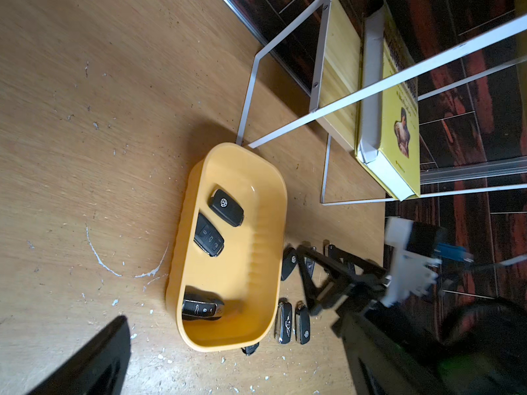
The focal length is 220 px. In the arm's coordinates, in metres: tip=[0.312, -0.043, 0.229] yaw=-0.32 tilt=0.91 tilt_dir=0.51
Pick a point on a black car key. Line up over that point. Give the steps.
Black car key: pixel (223, 203)
Going straight down, the gripper lands at: (111, 268)
Error right in the image: about 0.152 m
Error up in the image: about 0.083 m
Image right, in the arm's axes = (cos(yaw), sin(yaw)) = (cos(-0.32), sin(-0.32)) = (0.949, -0.315)
Image up, in the arm's axes = (-sin(yaw), cos(yaw)) = (0.315, 0.949)
Move = error right * image right + error up * image up = 0.152 * (0.949, -0.315) + 0.083 * (0.315, 0.949) = (0.170, 0.031) m
New position = tip + move = (0.312, -0.043) + (0.170, 0.031) = (0.482, -0.012) m
Distance to move = sqrt(0.170^2 + 0.031^2) = 0.173 m
Lined up already (within 0.02 m)? 0.173 >= 0.02, so no
